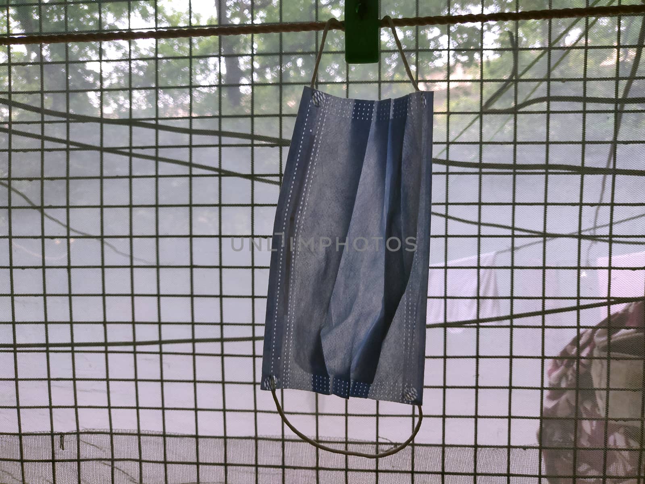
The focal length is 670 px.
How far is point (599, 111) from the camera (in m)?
0.48
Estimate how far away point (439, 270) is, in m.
0.51
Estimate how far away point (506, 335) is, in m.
0.50
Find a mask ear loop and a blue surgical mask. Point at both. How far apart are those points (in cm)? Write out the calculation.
Mask ear loop: pixel (337, 450), depth ≈ 39.0 cm
Blue surgical mask: pixel (351, 250), depth ≈ 38.3 cm
Offset across the image ≈ 11.7 cm
Depth offset = 39.0 − 38.3 = 0.7 cm
Total distance = √(offset across the image² + depth offset²) = √(11.7² + 0.7²) = 11.7 cm
